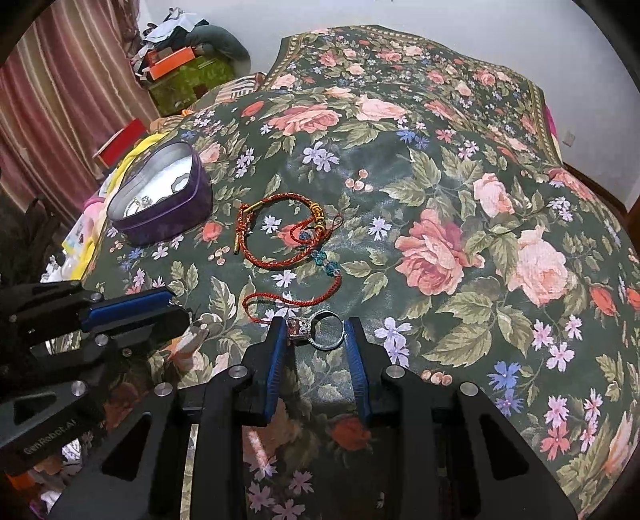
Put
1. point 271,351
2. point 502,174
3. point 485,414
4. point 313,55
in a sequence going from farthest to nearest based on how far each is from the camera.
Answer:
point 313,55 > point 502,174 > point 271,351 > point 485,414

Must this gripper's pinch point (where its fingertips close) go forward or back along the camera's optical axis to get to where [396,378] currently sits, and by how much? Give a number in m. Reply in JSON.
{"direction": "back", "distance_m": 0.059}

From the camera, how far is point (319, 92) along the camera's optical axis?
0.703 ft

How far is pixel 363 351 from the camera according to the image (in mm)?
89

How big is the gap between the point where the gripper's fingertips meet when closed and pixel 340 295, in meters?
0.025

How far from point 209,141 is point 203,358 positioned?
223 millimetres

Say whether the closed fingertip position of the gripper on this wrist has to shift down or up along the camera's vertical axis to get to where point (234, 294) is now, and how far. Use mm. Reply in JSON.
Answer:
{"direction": "up", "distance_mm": 19}

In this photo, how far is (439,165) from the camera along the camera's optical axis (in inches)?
5.78

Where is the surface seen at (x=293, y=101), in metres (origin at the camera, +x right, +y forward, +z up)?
(-0.019, 0.208, 0.163)

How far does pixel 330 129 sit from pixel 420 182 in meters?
0.084

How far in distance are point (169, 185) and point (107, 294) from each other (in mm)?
102

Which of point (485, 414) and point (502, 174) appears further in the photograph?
point (502, 174)

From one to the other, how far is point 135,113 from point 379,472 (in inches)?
76.58

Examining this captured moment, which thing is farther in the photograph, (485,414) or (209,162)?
(209,162)

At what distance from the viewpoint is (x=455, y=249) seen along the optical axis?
0.433 ft

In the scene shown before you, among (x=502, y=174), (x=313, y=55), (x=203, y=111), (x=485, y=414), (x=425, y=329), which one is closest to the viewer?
(x=485, y=414)

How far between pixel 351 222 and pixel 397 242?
3.2 cm

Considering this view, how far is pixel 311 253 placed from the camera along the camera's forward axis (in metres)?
0.150

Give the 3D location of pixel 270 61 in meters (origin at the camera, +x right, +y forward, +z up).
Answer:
(-0.271, 1.176, 1.315)

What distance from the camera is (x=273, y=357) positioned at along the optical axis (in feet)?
0.279

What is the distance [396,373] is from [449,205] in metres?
0.117

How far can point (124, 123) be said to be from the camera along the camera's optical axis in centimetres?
108.9

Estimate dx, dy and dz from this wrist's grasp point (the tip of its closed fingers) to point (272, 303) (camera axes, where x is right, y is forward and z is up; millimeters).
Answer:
(-23, 6, 15)

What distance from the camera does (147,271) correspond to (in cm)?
15.5

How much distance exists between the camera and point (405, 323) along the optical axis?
0.119 meters

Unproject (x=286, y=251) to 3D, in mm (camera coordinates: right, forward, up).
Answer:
(-16, 154, 8)

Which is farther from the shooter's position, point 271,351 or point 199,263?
point 199,263
